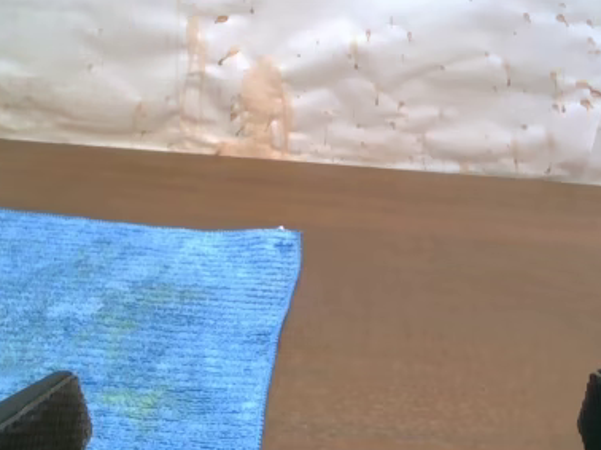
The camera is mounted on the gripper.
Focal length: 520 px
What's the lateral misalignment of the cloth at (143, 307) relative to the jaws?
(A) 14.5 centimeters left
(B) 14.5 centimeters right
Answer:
A
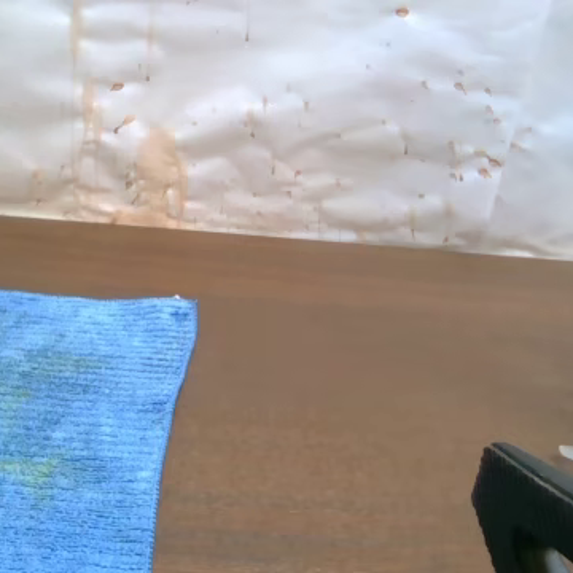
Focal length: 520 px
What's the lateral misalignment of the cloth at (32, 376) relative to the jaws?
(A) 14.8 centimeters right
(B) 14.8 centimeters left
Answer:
B
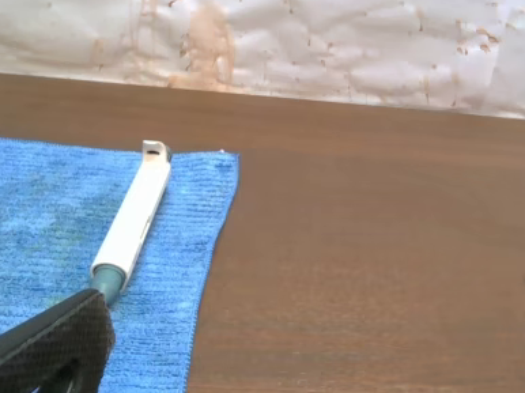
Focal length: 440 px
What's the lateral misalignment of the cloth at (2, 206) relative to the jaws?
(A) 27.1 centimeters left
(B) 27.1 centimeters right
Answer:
A
